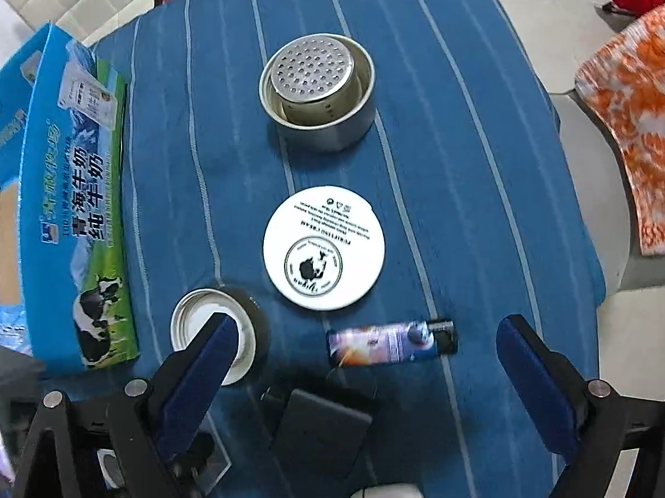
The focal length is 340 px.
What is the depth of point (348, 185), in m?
0.220
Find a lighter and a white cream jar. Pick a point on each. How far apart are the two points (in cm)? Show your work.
Lighter: pixel (394, 342), depth ≈ 19.9 cm
White cream jar: pixel (324, 246), depth ≈ 18.1 cm
Offset in the image plane ≈ 7.3 cm
Depth offset = 19.9 - 18.1 = 1.8 cm
Total distance = √(offset in the image plane² + depth offset²) = √(7.3² + 1.8²) = 7.5 cm
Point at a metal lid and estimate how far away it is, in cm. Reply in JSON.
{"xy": [191, 317], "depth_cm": 19.4}
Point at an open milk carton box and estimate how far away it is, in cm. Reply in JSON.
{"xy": [78, 202], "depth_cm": 17.2}
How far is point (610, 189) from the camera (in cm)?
50.2
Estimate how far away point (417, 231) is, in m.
0.214
